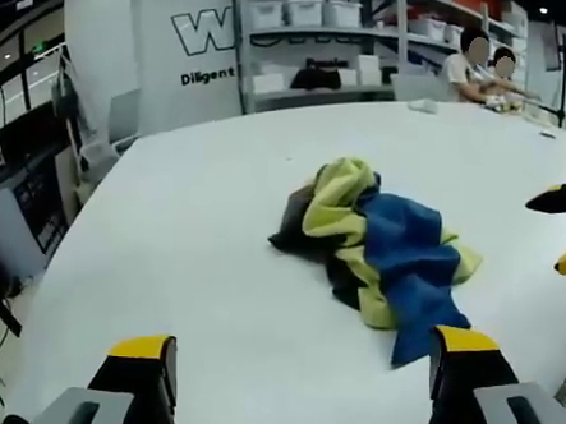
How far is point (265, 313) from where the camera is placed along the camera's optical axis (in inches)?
9.66

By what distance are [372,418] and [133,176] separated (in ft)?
2.23

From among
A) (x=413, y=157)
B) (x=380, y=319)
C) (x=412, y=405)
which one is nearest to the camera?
(x=412, y=405)

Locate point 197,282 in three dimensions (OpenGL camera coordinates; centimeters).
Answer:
(-9.7, -7.9, -28.7)

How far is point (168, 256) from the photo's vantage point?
332 millimetres

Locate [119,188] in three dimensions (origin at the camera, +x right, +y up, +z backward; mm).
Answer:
(-387, 55, -556)

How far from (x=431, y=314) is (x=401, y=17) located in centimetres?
276.6

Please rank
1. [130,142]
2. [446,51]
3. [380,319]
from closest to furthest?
[380,319] → [130,142] → [446,51]

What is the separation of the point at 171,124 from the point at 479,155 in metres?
2.56

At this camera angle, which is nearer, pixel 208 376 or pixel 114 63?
pixel 208 376

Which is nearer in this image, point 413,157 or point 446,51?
point 413,157

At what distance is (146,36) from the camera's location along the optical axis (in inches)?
76.16

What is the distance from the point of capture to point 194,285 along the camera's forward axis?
28.4cm

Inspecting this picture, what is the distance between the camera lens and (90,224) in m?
0.42

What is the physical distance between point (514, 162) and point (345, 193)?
0.56 meters

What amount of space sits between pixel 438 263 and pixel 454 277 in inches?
1.63

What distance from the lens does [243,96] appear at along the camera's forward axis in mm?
2477

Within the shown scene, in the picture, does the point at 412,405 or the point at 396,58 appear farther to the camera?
the point at 396,58

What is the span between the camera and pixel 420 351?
0.18 meters

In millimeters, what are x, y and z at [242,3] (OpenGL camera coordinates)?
(-346, 1590, -1605)

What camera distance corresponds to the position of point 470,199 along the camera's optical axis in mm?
376

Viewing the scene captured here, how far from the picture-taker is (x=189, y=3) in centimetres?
192.5

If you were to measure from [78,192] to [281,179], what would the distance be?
7.695 ft
